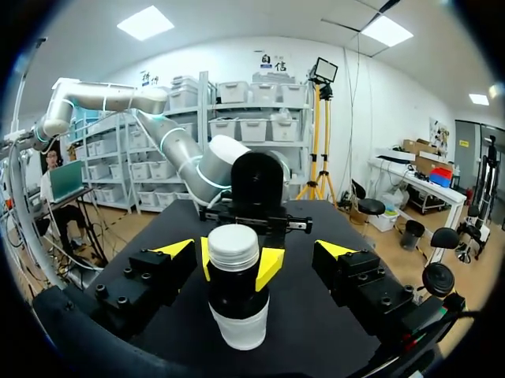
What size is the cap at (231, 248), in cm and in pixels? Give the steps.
Real span ≈ 3.8 cm
Endpoints: (207, 248), (259, 248)
Span in the image = 259 - 207 = 52 px
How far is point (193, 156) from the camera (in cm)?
41.5
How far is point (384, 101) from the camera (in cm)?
184.0
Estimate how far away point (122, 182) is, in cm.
178.2
